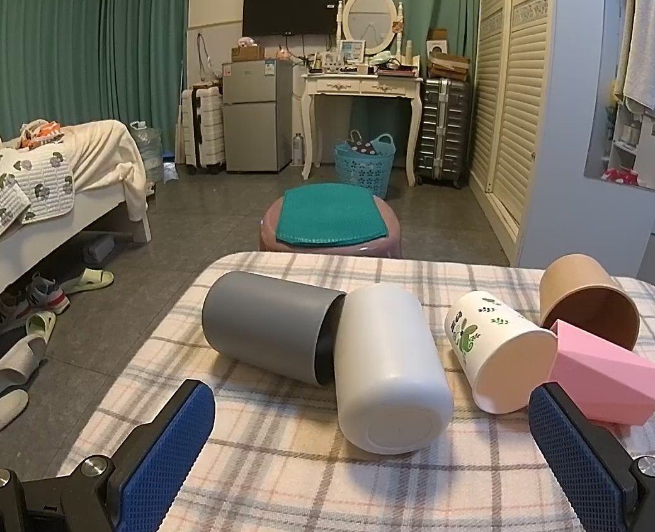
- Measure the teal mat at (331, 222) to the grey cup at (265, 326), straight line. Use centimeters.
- Roughly 42.3 centimetres in a straight line.
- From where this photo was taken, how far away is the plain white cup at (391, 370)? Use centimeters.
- It's 20.4 centimetres away.
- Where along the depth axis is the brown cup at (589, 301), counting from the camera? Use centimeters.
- 28.3 centimetres or so.
